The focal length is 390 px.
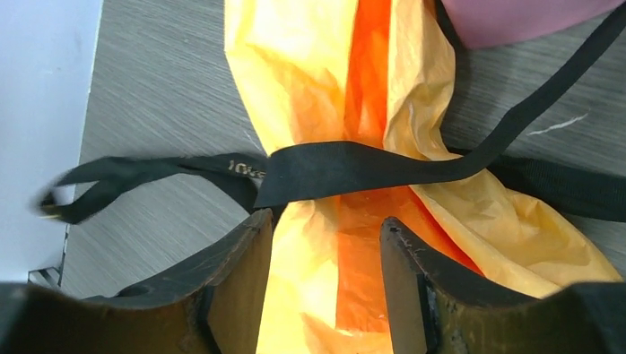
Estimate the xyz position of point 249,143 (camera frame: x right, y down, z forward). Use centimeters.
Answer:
(-4.7, -2.5, 29.6)

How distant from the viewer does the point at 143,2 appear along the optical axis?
14.32 inches

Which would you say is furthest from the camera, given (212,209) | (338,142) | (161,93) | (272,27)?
(161,93)

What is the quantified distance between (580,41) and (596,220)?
83mm

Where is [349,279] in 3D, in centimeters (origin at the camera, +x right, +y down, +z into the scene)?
(1.6, 4.5, 16.9)

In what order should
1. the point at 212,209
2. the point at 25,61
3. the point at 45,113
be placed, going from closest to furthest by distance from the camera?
the point at 212,209 < the point at 25,61 < the point at 45,113

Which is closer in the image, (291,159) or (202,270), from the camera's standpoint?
(202,270)

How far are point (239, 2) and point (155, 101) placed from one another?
7.90 inches

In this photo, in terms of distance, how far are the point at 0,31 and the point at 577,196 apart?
0.536 meters

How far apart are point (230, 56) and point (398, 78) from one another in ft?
0.288

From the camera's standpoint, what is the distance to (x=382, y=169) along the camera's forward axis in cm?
15.7

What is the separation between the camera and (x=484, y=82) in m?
0.197

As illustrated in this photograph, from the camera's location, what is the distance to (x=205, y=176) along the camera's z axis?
12.65 inches

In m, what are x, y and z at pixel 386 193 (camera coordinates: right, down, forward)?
(0.033, 0.007, 0.172)

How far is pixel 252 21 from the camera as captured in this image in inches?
7.61

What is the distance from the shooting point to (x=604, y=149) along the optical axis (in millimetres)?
169

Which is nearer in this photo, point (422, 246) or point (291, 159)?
point (422, 246)

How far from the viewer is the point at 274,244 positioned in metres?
0.185

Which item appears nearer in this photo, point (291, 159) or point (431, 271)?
point (431, 271)

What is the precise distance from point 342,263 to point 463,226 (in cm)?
5.5

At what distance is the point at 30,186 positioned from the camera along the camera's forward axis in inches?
19.89

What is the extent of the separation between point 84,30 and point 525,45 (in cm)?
48.6

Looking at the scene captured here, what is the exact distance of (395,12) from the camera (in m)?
0.153
